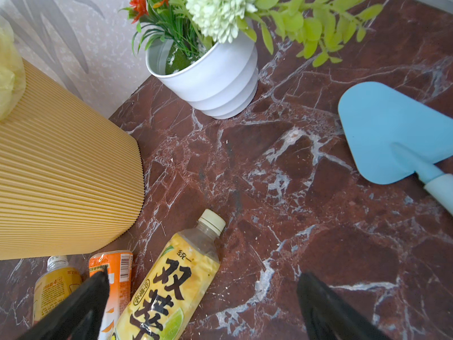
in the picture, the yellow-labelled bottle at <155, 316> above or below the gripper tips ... below
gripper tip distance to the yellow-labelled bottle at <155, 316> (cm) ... 11.9
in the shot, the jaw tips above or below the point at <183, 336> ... above
